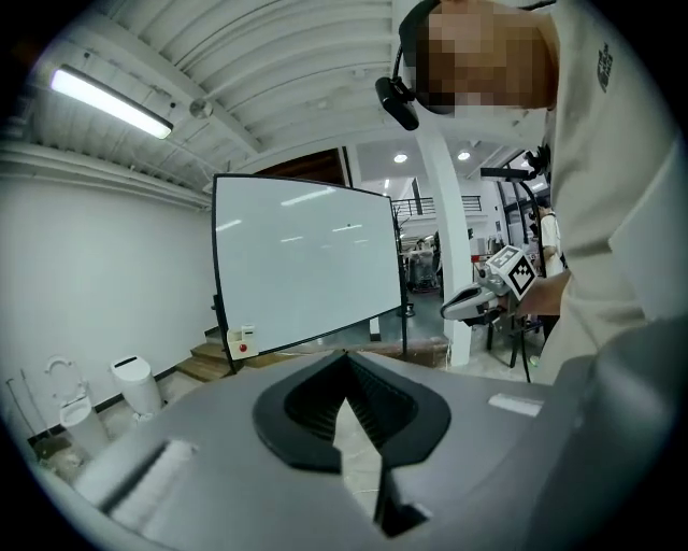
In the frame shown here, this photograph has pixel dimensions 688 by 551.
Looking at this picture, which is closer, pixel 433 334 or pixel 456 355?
pixel 456 355

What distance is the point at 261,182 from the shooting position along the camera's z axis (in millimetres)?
719

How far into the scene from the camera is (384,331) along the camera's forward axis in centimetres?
200.3

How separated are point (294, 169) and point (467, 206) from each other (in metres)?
8.132

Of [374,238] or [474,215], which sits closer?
[374,238]

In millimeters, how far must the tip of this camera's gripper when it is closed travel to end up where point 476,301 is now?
274

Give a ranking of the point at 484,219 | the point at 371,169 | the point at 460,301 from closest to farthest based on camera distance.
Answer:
the point at 460,301, the point at 371,169, the point at 484,219

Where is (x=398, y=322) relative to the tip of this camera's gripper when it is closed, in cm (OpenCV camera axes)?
(79.9, 67.1, 214.9)

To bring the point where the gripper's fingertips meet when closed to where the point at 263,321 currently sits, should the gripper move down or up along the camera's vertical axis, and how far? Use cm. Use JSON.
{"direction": "down", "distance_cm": 18.1}

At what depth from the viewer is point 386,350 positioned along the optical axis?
1583 millimetres

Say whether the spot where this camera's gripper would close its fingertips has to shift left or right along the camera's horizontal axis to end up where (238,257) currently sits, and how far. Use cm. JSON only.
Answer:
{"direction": "left", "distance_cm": 49.1}

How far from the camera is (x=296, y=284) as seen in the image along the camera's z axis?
823 millimetres

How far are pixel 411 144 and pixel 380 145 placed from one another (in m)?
0.935

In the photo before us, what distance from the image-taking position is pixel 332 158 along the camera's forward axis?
79.57 inches

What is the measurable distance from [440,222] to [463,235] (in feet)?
0.928

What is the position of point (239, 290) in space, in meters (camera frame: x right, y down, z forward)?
(-0.478, 0.078, 0.670)

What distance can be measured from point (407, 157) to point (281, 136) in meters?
4.151

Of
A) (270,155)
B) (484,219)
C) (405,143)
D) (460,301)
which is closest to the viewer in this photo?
(460,301)

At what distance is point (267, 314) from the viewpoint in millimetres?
737

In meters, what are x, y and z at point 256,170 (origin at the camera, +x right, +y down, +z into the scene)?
(-1.182, -1.397, 1.842)

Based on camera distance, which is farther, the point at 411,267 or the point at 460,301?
the point at 411,267

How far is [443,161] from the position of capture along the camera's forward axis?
133.9 centimetres

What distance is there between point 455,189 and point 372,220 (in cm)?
105.0

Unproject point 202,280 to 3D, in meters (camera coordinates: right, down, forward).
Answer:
(-2.504, 0.130, 2.362)

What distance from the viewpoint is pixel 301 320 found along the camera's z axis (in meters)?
0.833

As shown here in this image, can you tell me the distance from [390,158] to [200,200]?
4925 millimetres

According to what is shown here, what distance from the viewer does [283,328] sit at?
0.777 m
